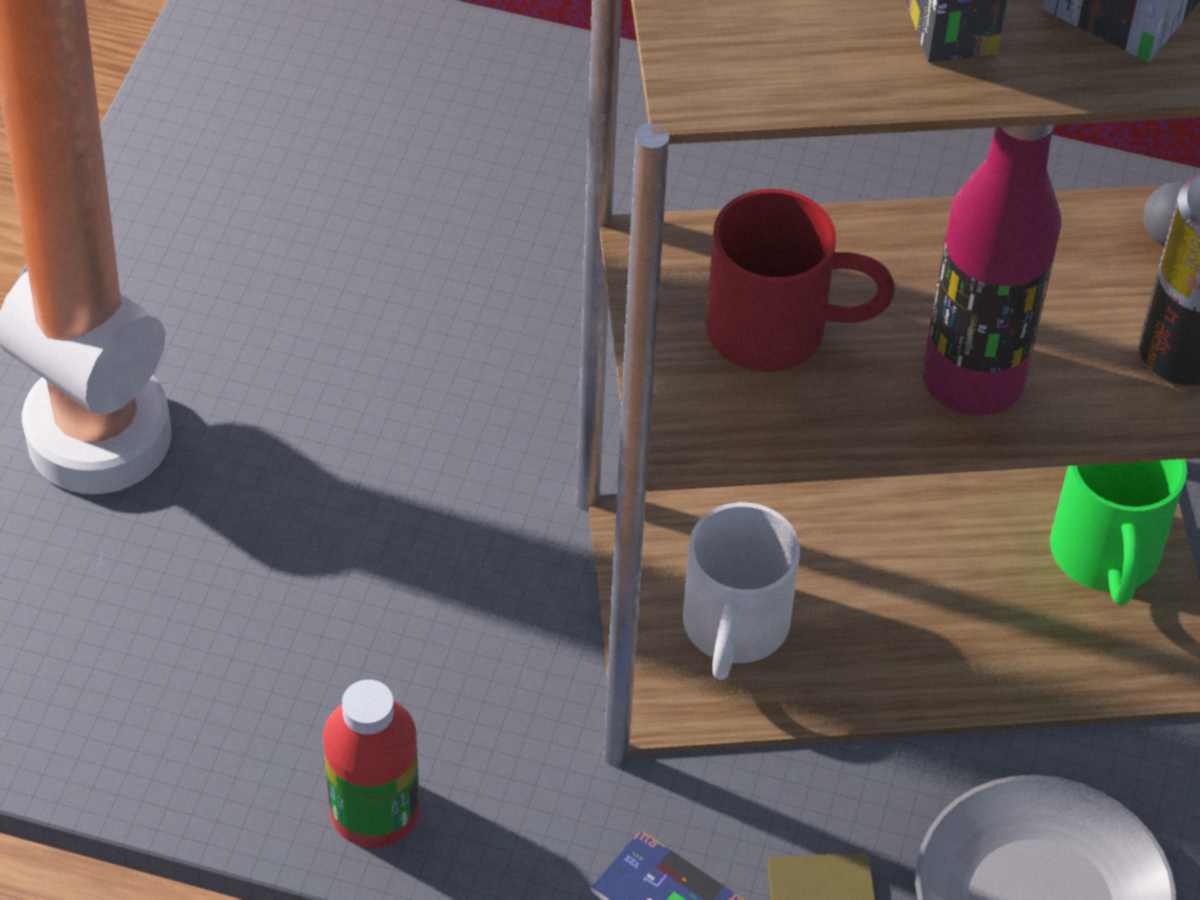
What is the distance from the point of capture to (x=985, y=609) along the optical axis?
1.960 meters

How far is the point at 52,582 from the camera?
196.3cm

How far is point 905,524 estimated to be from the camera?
2.000 meters

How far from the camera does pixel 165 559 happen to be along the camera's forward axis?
1.976 m

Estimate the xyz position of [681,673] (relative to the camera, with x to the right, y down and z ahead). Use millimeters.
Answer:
(53, 145, 1924)

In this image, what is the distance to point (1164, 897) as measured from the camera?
1.819 m

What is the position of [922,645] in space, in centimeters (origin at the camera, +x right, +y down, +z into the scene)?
(21.1, 12.8, 194.2)

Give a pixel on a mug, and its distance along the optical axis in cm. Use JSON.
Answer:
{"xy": [783, 306], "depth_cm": 166.4}

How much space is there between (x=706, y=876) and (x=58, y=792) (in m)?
0.411

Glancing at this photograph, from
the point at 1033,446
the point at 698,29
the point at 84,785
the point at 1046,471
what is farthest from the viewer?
the point at 1046,471

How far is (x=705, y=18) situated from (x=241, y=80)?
2.721 feet

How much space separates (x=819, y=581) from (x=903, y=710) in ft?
0.365

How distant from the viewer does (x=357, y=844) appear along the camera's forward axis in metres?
1.849

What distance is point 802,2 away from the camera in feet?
4.882

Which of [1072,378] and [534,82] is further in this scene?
[534,82]

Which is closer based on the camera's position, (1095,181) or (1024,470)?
(1024,470)

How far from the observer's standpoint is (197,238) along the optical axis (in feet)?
7.038

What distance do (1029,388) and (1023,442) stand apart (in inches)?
1.56
